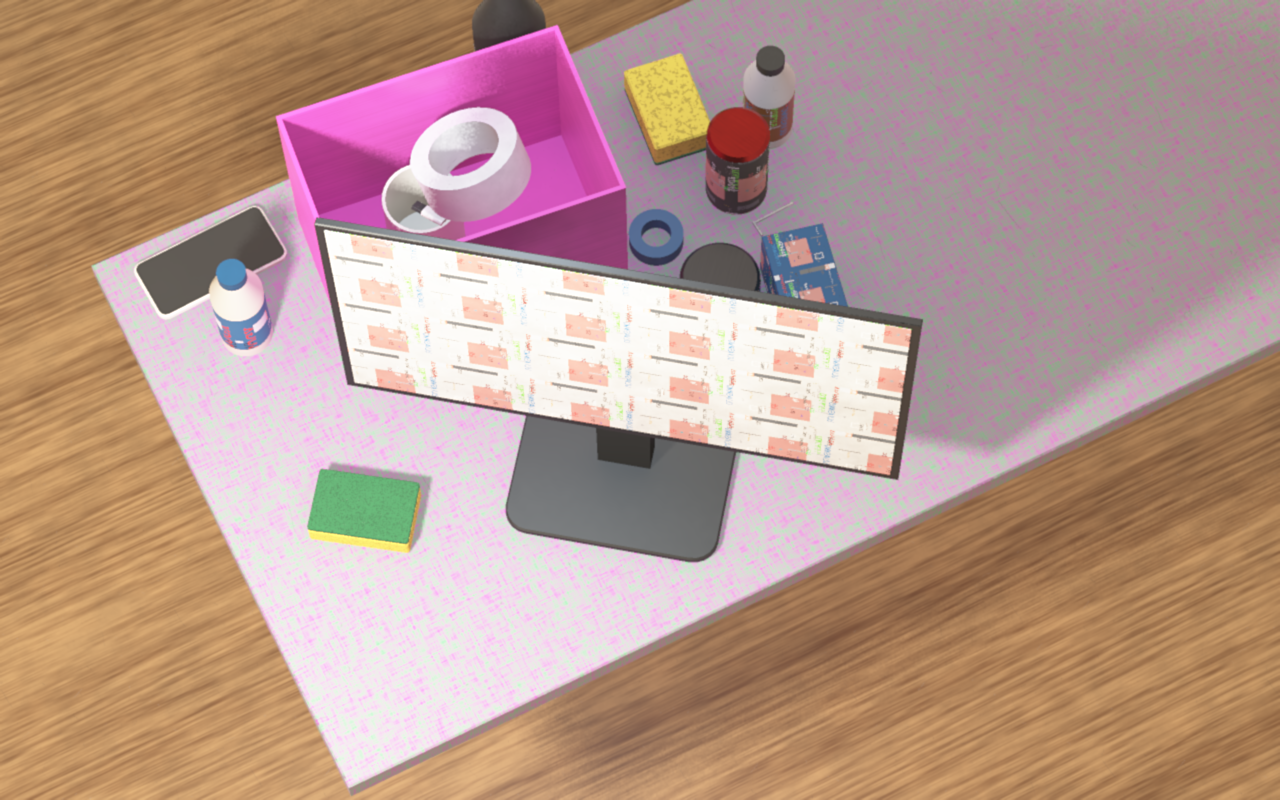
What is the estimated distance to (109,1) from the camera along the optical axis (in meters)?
4.630

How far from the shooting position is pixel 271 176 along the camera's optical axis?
4513mm

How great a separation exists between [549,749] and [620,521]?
82.2cm

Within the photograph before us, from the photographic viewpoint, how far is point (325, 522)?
3.396 metres

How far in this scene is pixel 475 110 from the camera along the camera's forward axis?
344.6 centimetres

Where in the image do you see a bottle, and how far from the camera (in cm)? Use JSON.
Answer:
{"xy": [771, 92], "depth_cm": 350.6}

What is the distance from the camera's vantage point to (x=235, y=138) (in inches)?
178.65

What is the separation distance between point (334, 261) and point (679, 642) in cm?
123.7

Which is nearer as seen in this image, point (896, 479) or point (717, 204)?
point (896, 479)

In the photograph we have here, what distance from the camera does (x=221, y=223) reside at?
140.32 inches

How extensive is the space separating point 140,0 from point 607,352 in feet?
5.471

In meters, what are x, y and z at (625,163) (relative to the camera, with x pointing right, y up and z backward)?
(-0.016, 0.253, -3.600)

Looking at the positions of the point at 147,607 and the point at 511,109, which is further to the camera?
the point at 147,607

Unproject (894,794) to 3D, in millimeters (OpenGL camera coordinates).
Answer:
(313, -486, -4142)

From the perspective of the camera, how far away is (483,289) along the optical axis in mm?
3111

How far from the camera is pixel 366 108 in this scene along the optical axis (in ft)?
11.207

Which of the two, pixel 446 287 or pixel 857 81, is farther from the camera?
pixel 857 81

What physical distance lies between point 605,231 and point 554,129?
23.1 centimetres
